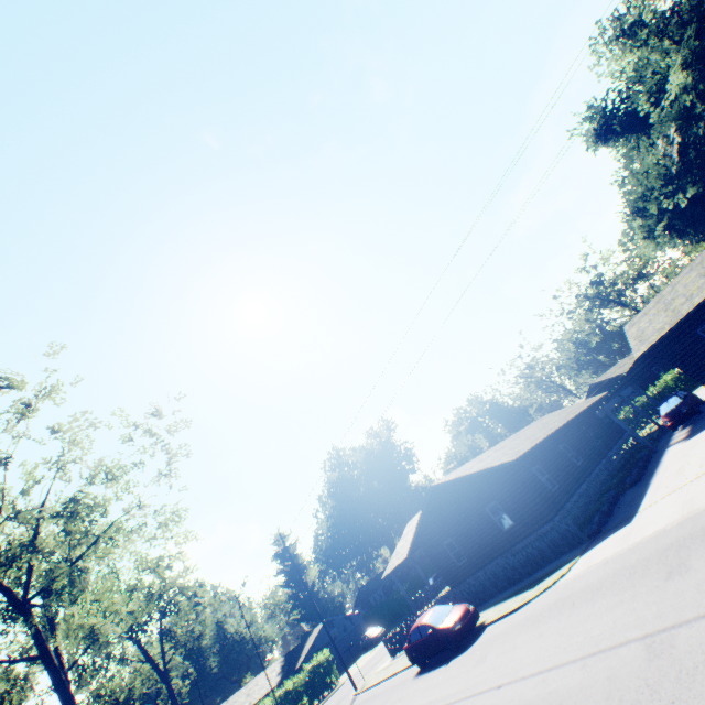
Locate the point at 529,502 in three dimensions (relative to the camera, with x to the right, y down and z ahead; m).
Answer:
(10.05, 8.54, 20.03)

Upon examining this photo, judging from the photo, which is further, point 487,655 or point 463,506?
point 463,506

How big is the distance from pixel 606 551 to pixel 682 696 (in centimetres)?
896

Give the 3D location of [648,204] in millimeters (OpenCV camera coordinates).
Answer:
(27794, -13923, 33125)

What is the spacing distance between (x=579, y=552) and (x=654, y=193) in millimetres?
35474

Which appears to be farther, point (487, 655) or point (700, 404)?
point (700, 404)

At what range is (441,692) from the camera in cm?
1280

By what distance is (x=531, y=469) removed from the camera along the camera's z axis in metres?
21.8

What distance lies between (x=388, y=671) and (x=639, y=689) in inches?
866

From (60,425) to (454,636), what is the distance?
71.6ft

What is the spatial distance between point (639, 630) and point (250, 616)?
90058 mm

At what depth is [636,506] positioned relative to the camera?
49.8 ft

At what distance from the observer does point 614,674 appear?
22.5 ft

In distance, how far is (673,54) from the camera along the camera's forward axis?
26547 mm

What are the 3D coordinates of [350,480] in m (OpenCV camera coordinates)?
(-0.36, 28.33, 77.81)

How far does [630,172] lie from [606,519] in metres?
40.3

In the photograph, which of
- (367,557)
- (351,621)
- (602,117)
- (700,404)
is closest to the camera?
(700,404)

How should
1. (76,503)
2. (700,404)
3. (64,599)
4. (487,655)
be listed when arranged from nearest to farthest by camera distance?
(487,655)
(76,503)
(64,599)
(700,404)

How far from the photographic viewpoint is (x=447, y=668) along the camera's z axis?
578 inches

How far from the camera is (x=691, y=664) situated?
5.72 metres

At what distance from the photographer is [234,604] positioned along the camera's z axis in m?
79.5

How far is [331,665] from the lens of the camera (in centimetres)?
3703

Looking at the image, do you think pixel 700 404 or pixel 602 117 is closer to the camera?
pixel 700 404
